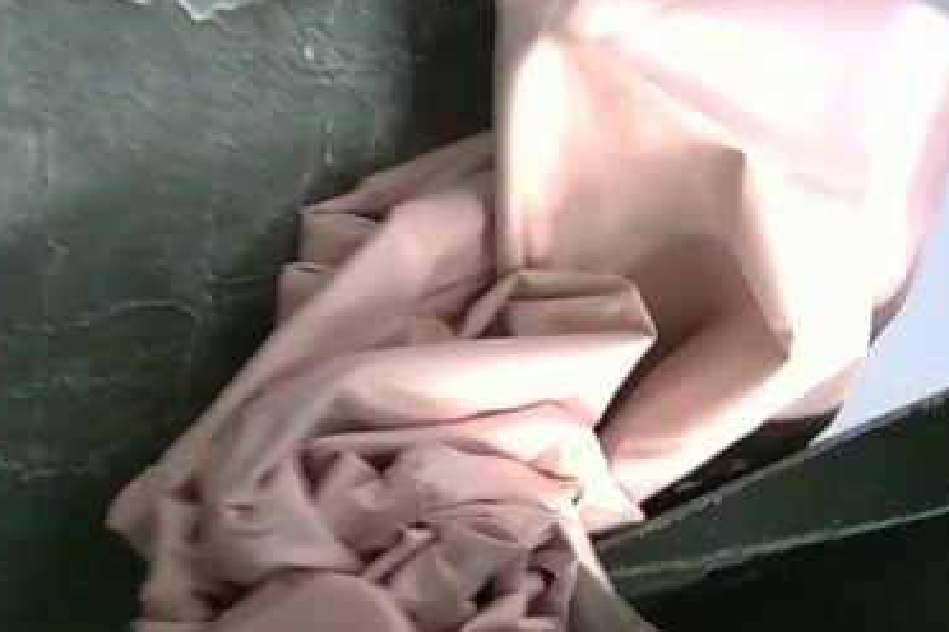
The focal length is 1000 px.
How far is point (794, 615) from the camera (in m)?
0.186
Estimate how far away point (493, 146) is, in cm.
13.3
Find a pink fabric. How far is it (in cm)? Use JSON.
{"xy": [542, 317], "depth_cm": 12.8}
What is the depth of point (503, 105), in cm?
12.5
